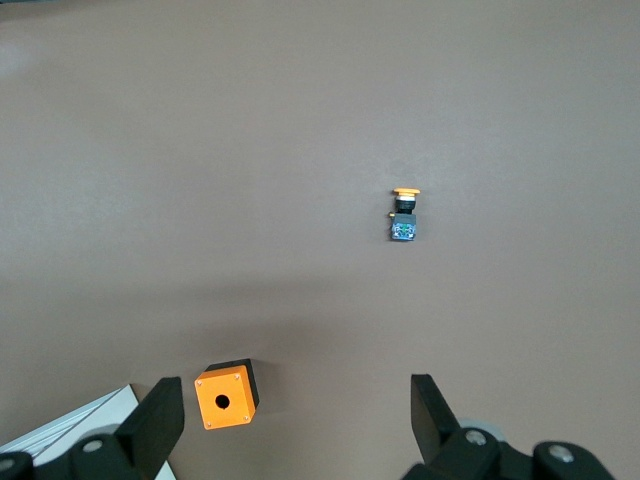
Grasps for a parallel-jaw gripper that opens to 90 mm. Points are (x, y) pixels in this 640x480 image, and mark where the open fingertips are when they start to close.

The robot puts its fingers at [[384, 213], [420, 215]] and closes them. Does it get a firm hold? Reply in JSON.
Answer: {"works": true}

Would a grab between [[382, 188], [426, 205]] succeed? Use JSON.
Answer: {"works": true}

